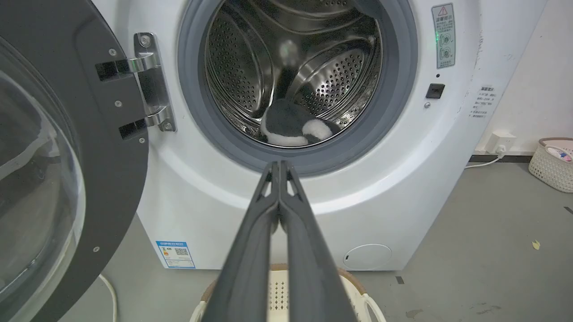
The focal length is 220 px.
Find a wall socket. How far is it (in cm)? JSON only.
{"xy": [502, 137], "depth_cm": 91.5}
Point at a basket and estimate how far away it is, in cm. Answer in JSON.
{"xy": [361, 301], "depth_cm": 38.8}
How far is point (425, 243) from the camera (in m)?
0.645
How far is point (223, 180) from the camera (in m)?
0.412
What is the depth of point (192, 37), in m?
0.283
